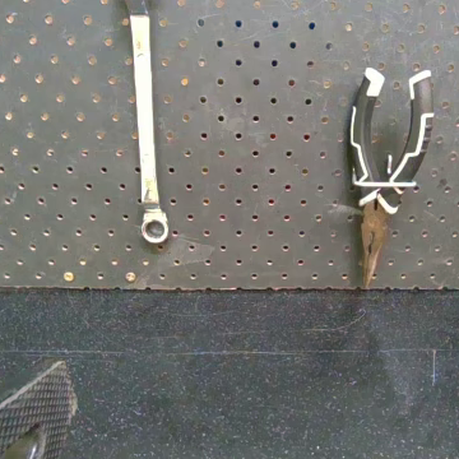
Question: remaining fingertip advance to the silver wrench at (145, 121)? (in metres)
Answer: 0.226 metres.

